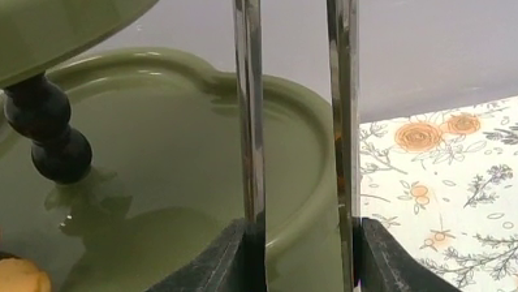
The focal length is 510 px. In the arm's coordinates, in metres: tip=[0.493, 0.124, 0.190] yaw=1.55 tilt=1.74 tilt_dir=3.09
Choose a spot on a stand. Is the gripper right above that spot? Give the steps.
Stand: at (50, 5)
Going straight down, the gripper lands at: (305, 233)
Error right in the picture ≈ -0.033 m
Error up in the picture ≈ -0.012 m (measured parallel to the ground, though from here the point appears above the landing spot)
Picture right, in the arm's axes = (cos(yaw), sin(yaw)) = (cos(1.55), sin(1.55)) = (0.021, 1.000)
Picture up, in the arm's axes = (-sin(yaw), cos(yaw)) = (-1.000, 0.021)
Move = error right · picture right + error up · picture up = -0.033 · (0.021, 1.000) + (-0.012) · (-1.000, 0.021) = (0.011, -0.033) m
New position = tip + move = (0.493, 0.124) + (0.011, -0.033) = (0.504, 0.091) m
Distance to move = √(0.011² + (-0.033)²) = 0.035 m
Lined up (within 0.02 m)? 0.035 ≥ 0.02, so no
